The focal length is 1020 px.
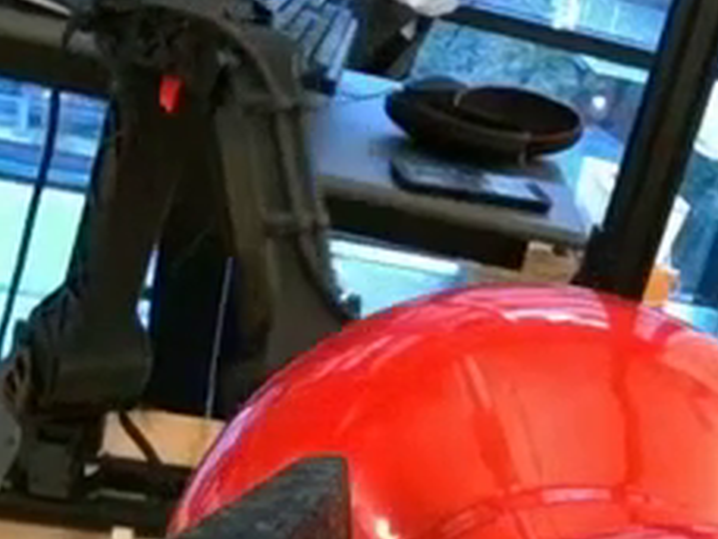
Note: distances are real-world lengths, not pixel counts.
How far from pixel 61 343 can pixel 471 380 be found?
61.2cm

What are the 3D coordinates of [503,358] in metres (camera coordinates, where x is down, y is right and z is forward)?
(0.011, 0.018, 0.121)

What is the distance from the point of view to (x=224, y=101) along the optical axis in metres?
0.53

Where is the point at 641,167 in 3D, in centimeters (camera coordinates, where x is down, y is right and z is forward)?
(-6.2, 17.3, 60.9)

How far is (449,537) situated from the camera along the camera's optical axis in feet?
0.35

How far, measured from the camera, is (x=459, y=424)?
4.55 inches

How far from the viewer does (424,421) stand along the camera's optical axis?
0.384ft

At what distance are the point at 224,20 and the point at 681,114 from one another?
0.27 meters

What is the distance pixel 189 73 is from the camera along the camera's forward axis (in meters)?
0.54

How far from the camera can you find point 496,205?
3.142 ft

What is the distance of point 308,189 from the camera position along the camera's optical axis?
19.91 inches

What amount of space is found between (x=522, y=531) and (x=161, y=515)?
0.70 m

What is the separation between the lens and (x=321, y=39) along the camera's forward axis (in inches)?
41.86

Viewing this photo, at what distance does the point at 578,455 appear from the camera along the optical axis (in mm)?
111

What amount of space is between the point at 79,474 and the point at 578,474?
2.316ft

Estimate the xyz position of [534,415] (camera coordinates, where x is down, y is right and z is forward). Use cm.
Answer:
(1.7, 2.0, 11.5)
